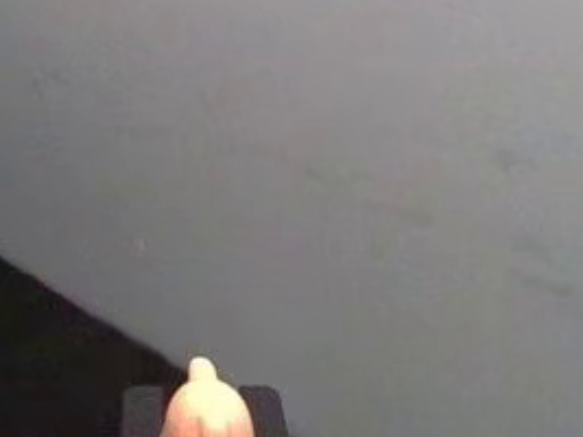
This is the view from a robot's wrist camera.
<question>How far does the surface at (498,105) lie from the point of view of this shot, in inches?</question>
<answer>Estimated at 18.0 inches.</answer>
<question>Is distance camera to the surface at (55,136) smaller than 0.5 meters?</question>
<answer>No</answer>
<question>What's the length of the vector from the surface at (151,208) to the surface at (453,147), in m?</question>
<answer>Roughly 0.248 meters in a straight line.</answer>
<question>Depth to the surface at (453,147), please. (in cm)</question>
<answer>Its depth is about 47.7 centimeters.</answer>
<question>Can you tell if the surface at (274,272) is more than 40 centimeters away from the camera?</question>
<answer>Yes</answer>
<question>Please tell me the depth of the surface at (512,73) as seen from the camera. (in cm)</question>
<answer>Close to 44.9 centimeters.</answer>
